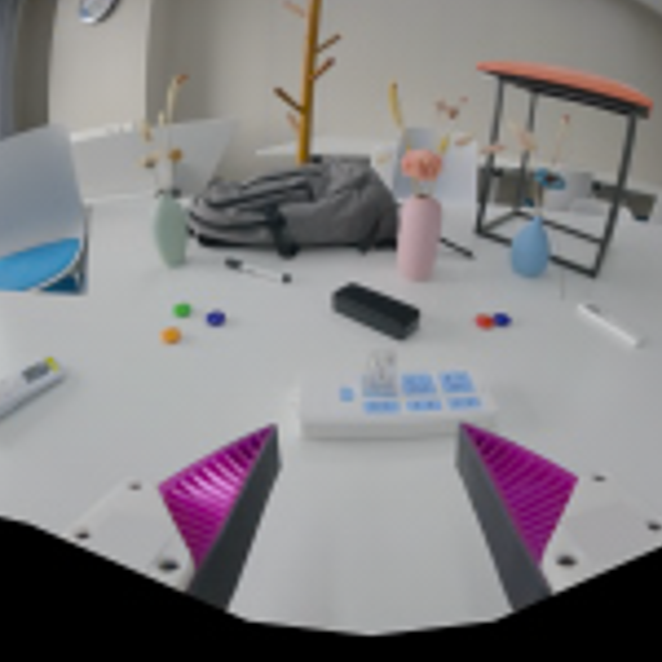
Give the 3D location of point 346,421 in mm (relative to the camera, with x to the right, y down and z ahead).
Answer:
(14, 91, 381)

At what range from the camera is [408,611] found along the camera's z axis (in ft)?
0.763

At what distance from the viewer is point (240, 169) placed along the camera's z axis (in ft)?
9.030

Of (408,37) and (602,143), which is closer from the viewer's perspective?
(408,37)

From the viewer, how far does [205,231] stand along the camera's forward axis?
31.32 inches

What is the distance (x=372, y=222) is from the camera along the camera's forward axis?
0.790 meters

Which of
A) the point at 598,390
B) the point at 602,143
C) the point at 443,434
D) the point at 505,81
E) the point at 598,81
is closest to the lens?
the point at 443,434

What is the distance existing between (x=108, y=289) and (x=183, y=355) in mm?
289

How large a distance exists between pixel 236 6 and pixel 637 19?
3.522m

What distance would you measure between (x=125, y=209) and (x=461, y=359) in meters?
1.098

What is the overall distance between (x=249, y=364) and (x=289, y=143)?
2553mm

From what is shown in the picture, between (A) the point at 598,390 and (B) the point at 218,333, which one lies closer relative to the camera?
(A) the point at 598,390

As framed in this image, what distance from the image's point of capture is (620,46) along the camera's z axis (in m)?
1.865

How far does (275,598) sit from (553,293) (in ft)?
2.374

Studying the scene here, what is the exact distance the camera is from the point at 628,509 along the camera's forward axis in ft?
0.240

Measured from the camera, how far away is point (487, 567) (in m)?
0.260

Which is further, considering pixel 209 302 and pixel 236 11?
pixel 236 11

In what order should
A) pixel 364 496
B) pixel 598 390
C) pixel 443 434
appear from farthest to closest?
pixel 598 390 > pixel 443 434 > pixel 364 496

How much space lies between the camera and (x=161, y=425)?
0.391 m

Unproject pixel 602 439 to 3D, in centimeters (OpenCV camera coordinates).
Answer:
(31.7, 14.2, 36.4)

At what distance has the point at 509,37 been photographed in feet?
6.730

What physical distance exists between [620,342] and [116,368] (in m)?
0.792

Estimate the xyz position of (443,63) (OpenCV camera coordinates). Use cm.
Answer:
(79.2, -194.9, 225.3)
